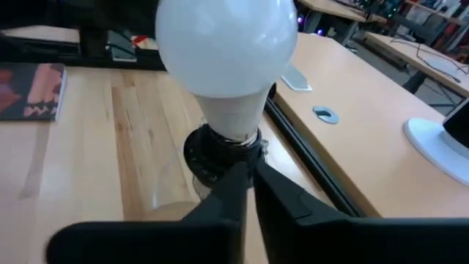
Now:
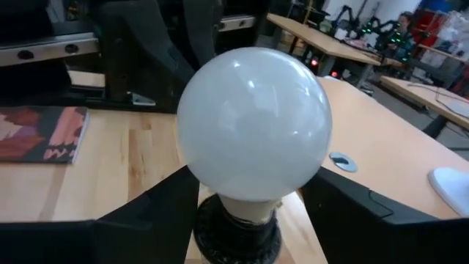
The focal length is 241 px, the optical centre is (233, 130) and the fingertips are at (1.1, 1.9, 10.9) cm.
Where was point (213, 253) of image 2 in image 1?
[205, 172]
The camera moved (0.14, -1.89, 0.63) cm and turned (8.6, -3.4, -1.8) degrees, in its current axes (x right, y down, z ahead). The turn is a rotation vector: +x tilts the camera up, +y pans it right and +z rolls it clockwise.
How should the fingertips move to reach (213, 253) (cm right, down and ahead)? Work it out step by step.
Same point in image 1: (205, 172)
Lens distortion: small
With the camera's turn undone = (205, 172) rotated by (-8.6, 3.4, 1.8) degrees = (217, 210)
Parallax in y = 210 − 253 = -43 px
Pixels from centre = 210 − 130 = 80 px
Depth = (focal length × move down − pixels from centre × move ahead) / parallax = (241 × (-1.89) − 80 × 0.63) / (-43) = (-455.49 − 50.4) / (-43) = -505.89 / (-43) = 11.8 cm
Right of the camera = (x − centre x) × depth / focal length = (213 − 233) × 11.8 / 241 = -1.0 cm
Down from the camera = (y − centre y) × depth / focal length = (253 − 130) × 11.8 / 241 = 6.0 cm
From the fingertips = (right, down, depth) − fingertips = (-1.0, 6.0, 11.8) − (1.1, 1.9, 10.9) = (-2.1, 4.1, 0.9) cm
Would closing now pinch that exact spot? no
